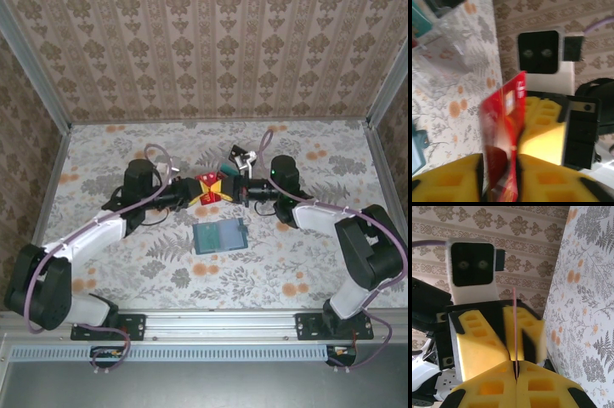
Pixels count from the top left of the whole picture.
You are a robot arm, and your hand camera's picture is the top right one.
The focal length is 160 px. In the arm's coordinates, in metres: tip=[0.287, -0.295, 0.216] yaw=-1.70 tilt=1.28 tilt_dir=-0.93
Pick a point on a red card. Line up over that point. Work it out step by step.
Red card: pixel (505, 110)
Spot straight below the gripper: (499, 161)
Offset right in the picture ≈ -0.021 m (measured parallel to the ground, though from here the point appears right of the landing spot)
Offset up in the picture ≈ 0.024 m
Picture right, in the arm's axes = (cos(yaw), sin(yaw)) = (cos(-1.70), sin(-1.70)) = (-0.129, -0.992)
Picture up, in the arm's axes = (-sin(yaw), cos(yaw)) = (0.992, -0.129)
Move = offset right × picture right + offset up × picture up = -0.021 × (-0.129, -0.992) + 0.024 × (0.992, -0.129) = (0.027, 0.018) m
Target = tip + move = (0.287, -0.295) + (0.027, 0.018) = (0.314, -0.277) m
Length of the move = √(0.027² + 0.018²) = 0.032 m
Lined up already (within 0.02 m)? 0.032 ≥ 0.02, so no
